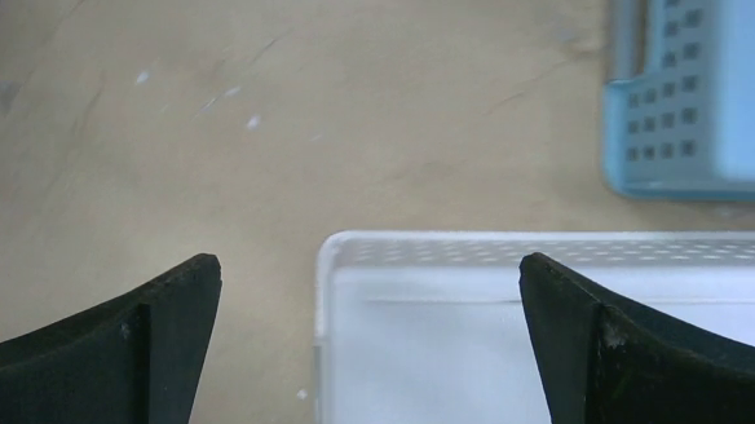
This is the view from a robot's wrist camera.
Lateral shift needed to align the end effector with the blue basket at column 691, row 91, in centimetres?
14.6 cm to the right, approximately.
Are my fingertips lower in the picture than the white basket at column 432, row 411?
No.
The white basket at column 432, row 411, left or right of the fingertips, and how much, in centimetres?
Looks like 2.7 cm to the right.
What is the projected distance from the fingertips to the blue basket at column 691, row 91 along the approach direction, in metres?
Around 0.104 m forward.
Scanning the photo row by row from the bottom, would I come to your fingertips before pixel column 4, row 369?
No.
